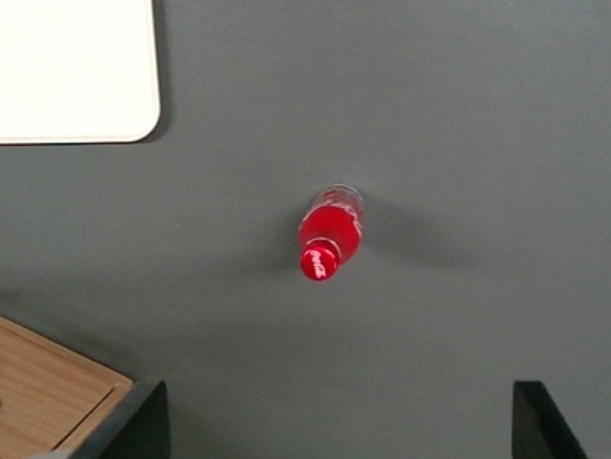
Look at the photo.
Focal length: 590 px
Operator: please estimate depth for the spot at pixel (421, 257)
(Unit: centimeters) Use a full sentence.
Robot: The spot at pixel (421, 257) lies at roughly 61.0 centimeters from the camera.
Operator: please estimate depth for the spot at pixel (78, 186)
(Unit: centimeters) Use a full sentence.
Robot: The spot at pixel (78, 186) lies at roughly 63.8 centimeters from the camera.
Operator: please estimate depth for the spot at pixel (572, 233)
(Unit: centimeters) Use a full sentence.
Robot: The spot at pixel (572, 233) lies at roughly 58.4 centimeters from the camera.
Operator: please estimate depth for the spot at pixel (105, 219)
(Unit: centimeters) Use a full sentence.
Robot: The spot at pixel (105, 219) lies at roughly 64.4 centimeters from the camera.
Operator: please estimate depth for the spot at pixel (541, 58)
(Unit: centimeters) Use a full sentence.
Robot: The spot at pixel (541, 58) lies at roughly 54.7 centimeters from the camera.
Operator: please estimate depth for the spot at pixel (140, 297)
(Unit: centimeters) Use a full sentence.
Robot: The spot at pixel (140, 297) lies at roughly 66.0 centimeters from the camera.
